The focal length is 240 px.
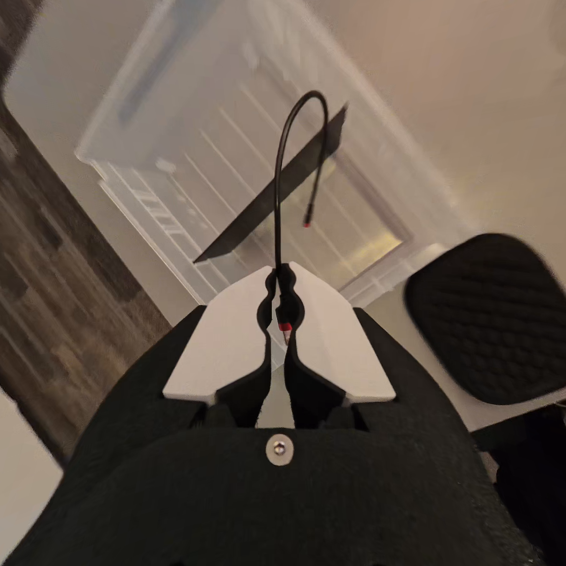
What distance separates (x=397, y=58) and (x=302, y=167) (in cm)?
13.9

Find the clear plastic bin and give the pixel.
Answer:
(214, 147)

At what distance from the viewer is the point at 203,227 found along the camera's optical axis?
312 mm

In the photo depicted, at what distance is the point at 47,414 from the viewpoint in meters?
1.704

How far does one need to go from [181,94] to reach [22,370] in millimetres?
2357

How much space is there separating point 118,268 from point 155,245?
1.307 metres

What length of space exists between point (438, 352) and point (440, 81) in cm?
27.9

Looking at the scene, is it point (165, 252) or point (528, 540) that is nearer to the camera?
point (165, 252)

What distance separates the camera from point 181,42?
277 millimetres

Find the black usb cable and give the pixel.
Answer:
[278, 172]

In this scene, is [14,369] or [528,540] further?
[14,369]

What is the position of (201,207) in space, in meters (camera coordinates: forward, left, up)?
(0.316, 0.108, 0.100)

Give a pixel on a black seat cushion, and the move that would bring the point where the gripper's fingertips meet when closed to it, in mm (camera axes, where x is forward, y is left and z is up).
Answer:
[490, 318], offset (105, -218, -46)

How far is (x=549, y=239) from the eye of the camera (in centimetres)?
23.7

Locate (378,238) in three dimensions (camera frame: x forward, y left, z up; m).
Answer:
(0.274, -0.110, 0.051)

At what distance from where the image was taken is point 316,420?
32.9 cm

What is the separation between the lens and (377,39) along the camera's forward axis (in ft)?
0.769

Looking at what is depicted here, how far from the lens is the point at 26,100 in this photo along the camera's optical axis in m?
0.344

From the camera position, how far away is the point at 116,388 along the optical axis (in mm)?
64

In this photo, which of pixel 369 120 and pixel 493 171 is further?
pixel 493 171
